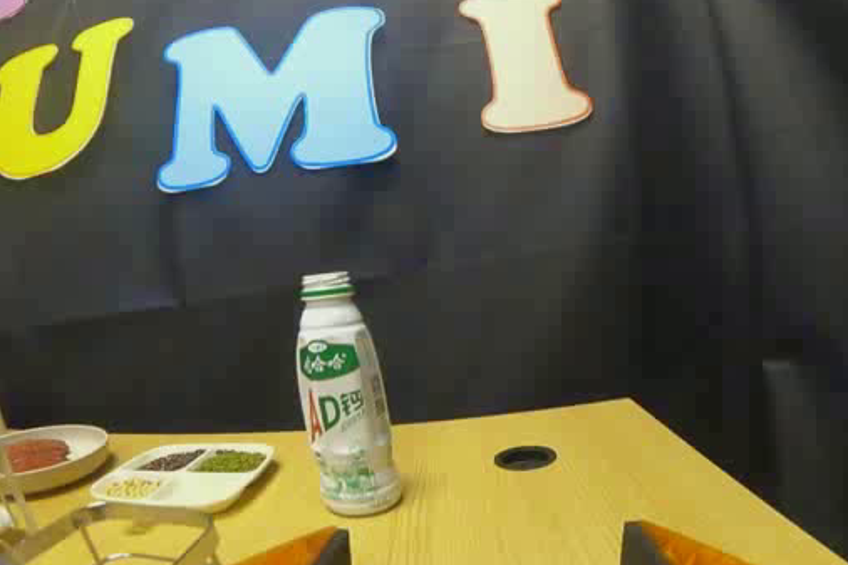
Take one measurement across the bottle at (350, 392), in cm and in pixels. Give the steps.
Actual size ≈ 6.0 cm
Endpoints: (300, 403), (384, 386)
Size in pixels = √((384 - 300)² + (403 - 386)²) = 86 px
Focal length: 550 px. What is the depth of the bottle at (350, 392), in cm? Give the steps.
Distance = focal length × actual size / size in pixels = 550 × 6.0 / 86 = 38.4 cm
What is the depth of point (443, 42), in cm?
72.4
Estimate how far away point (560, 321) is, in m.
0.729
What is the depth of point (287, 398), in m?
0.685
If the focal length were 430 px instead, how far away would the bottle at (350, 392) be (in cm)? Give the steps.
Distance = focal length × actual size / size in pixels = 430 × 6.0 / 86 = 30.0 cm
